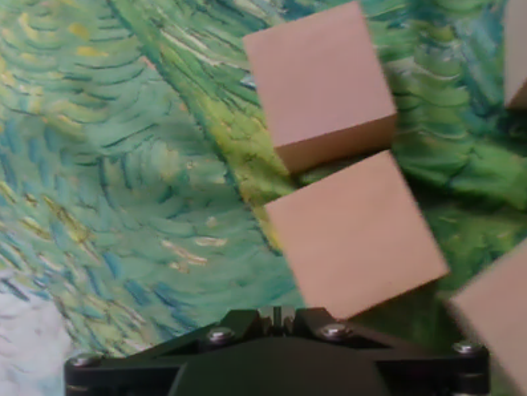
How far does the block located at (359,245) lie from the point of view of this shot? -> 25.8 centimetres
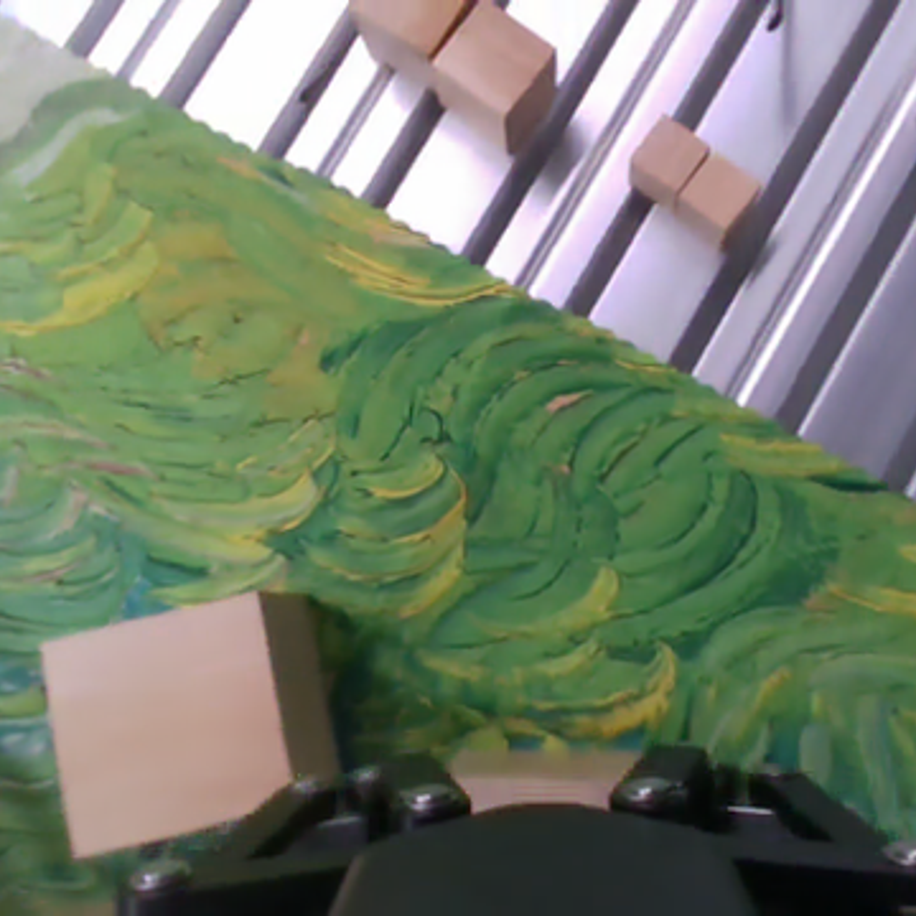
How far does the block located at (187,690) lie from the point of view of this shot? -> 31.1 centimetres
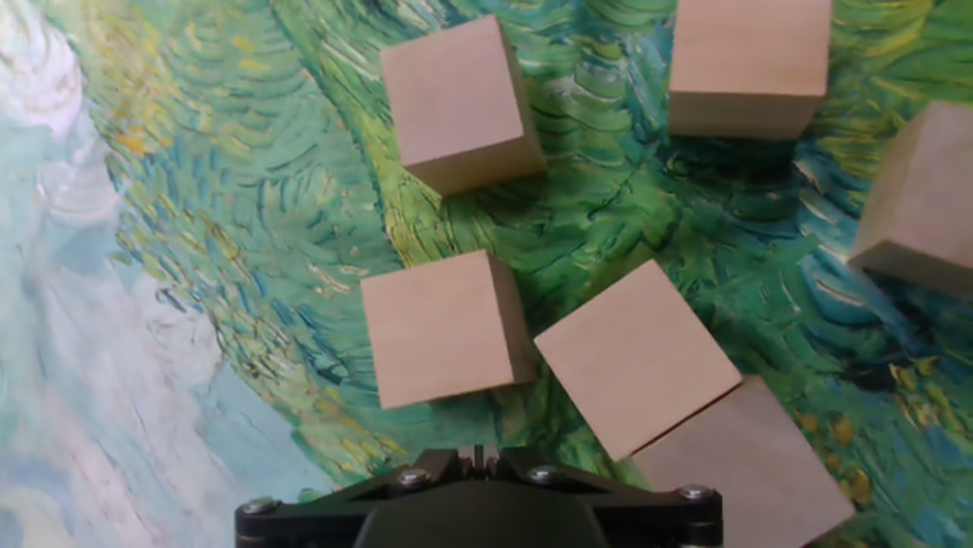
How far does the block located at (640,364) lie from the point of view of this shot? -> 27.4 centimetres
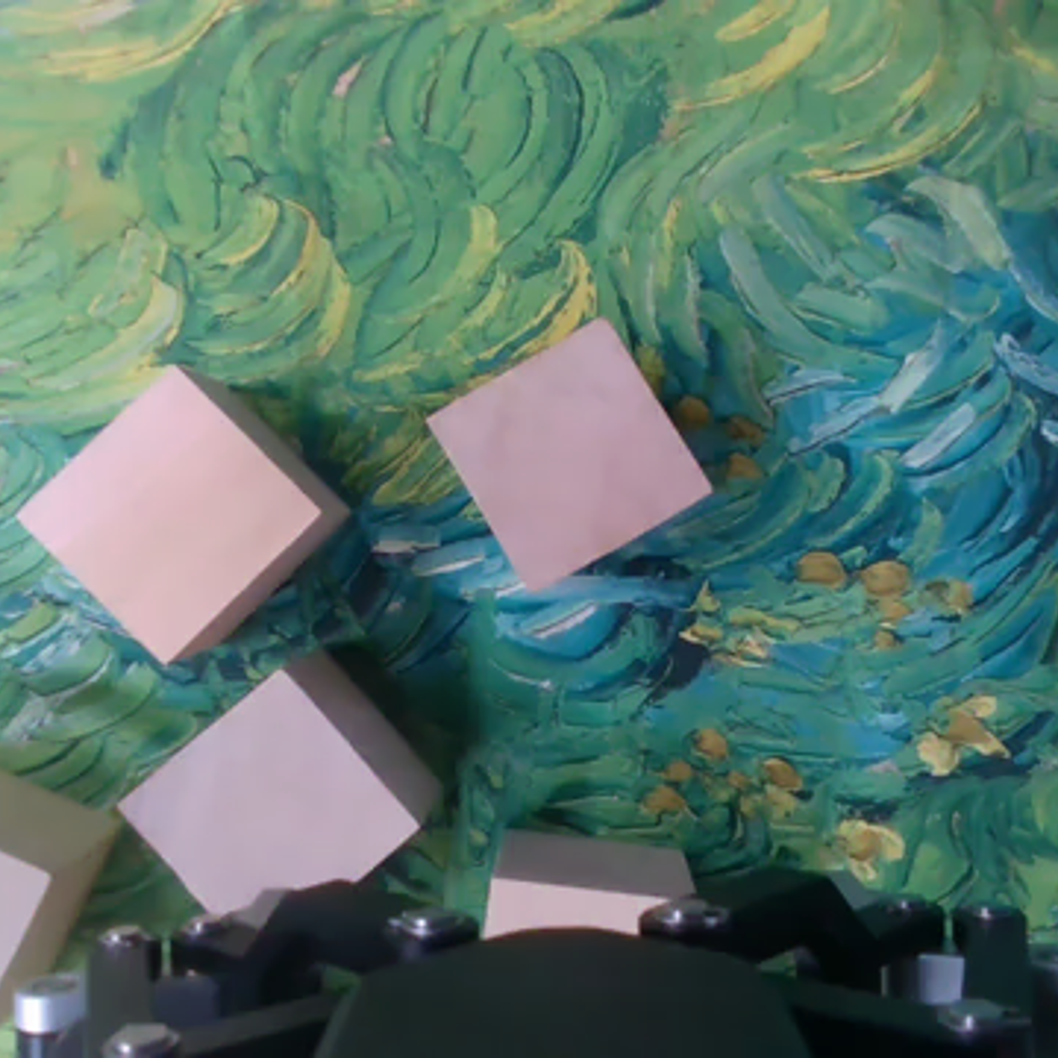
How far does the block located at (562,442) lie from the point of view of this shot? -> 36.3 centimetres
